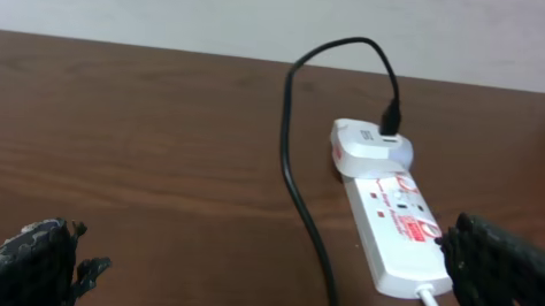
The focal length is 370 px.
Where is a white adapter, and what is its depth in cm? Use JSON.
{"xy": [374, 157], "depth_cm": 33.8}
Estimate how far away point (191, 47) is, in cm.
61.8
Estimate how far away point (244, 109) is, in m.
0.485
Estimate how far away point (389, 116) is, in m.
0.349
